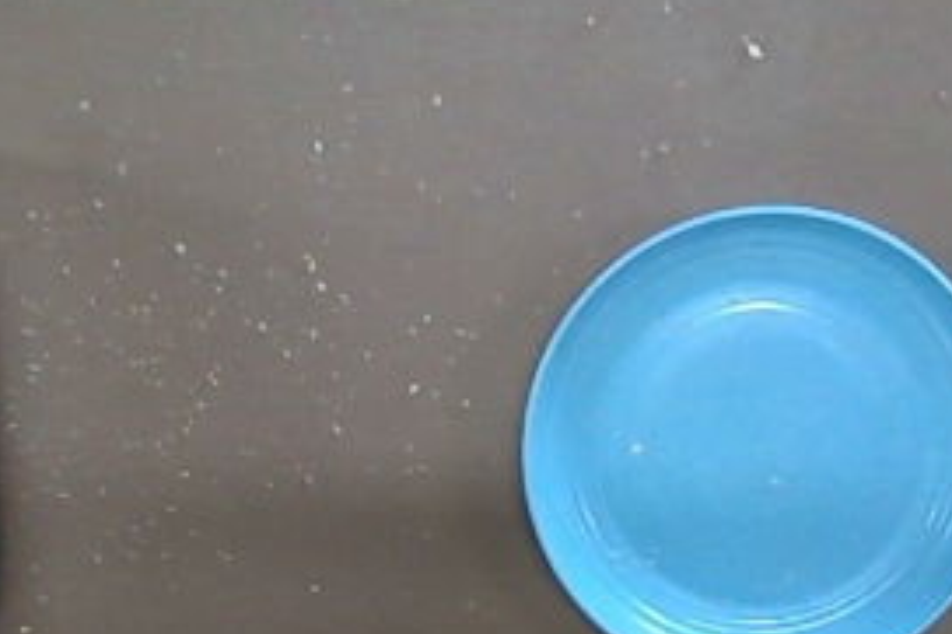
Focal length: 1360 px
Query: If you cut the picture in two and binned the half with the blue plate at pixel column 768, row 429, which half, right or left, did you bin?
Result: right
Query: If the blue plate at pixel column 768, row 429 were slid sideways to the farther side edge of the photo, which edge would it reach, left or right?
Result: left
